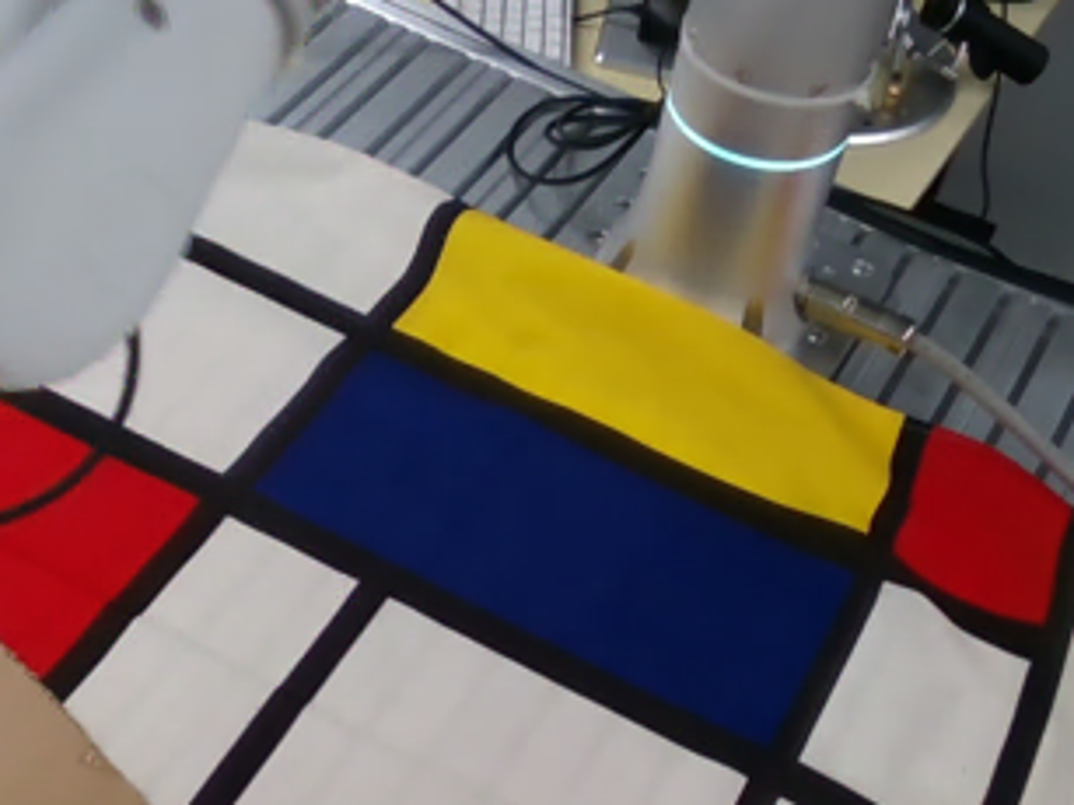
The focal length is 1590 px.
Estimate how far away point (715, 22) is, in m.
0.972
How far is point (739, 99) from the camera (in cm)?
98.9
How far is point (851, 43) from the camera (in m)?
0.954
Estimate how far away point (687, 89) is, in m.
1.020
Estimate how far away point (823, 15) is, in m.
0.934
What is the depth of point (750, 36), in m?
0.957
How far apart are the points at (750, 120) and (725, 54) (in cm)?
4.4
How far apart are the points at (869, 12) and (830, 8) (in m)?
0.027
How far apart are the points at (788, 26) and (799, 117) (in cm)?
6.4
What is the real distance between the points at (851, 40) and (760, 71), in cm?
5.6
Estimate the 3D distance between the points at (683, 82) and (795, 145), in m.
0.084
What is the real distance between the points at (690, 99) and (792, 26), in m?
0.094
